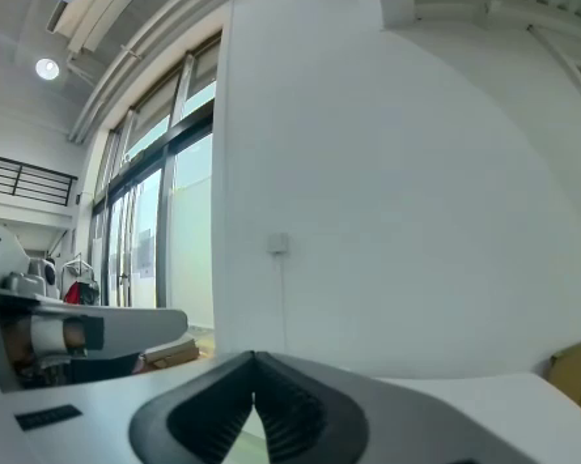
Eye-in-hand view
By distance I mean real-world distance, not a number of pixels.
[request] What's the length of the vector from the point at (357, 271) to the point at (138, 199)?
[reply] The direct distance between the point at (357, 271) and the point at (138, 199) works out to 2.59 metres.
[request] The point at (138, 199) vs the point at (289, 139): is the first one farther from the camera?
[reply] Yes
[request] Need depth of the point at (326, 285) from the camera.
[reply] The range from the camera to the point at (326, 285) is 0.73 metres.
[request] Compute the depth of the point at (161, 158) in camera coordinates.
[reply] From the lens, the point at (161, 158) is about 1.93 metres away.
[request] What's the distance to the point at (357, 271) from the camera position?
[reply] Along the camera's viewing axis, the point at (357, 271) is 0.70 metres out.
